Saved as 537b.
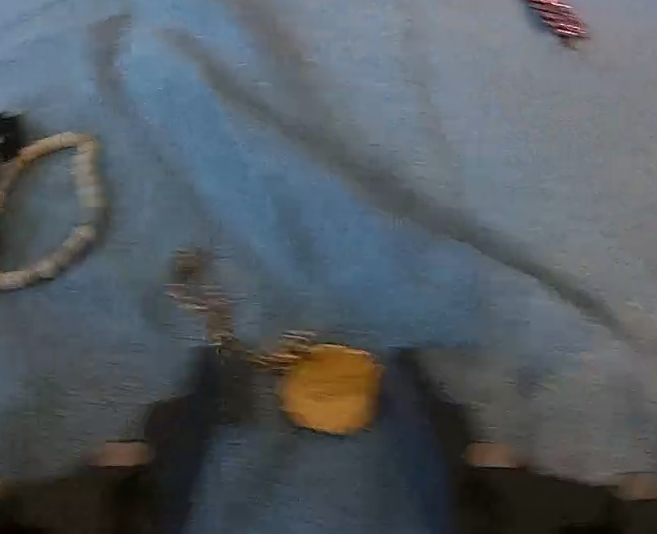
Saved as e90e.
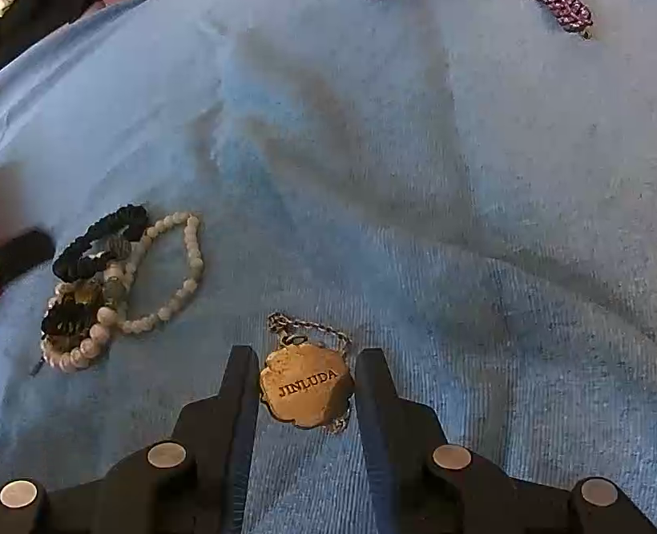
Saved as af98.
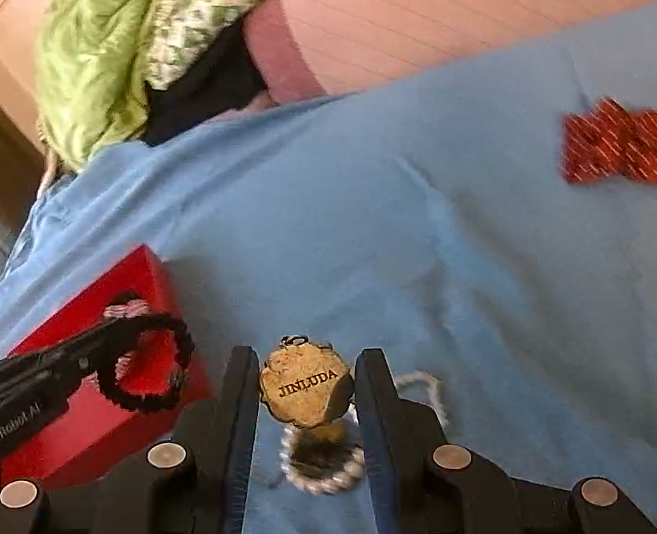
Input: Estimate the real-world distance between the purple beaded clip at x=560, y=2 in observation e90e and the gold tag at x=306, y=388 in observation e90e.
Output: Around 214 millimetres.
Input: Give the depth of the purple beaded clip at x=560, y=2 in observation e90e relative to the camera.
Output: 197 millimetres or so.
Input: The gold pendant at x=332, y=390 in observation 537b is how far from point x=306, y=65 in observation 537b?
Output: 124 millimetres
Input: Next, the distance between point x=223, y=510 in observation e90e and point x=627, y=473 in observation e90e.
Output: About 100 millimetres.
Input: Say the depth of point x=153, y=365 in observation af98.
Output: About 427 millimetres from the camera.
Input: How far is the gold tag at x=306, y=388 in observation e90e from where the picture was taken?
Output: It's 116 millimetres away.
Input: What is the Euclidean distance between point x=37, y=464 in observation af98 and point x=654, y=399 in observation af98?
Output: Around 509 millimetres.
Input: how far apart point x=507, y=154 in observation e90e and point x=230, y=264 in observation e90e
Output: About 122 millimetres.
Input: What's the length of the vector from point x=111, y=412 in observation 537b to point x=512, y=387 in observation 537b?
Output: The distance is about 105 millimetres.
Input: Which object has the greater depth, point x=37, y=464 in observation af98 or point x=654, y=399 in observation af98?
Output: Point x=37, y=464 in observation af98 is more distant.
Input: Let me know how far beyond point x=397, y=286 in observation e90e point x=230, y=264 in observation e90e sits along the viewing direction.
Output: Around 42 millimetres, I think.
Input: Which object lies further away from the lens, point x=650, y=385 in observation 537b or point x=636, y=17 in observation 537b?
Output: Point x=636, y=17 in observation 537b is further away.
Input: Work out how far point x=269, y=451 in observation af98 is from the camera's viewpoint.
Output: Looks like 312 millimetres.
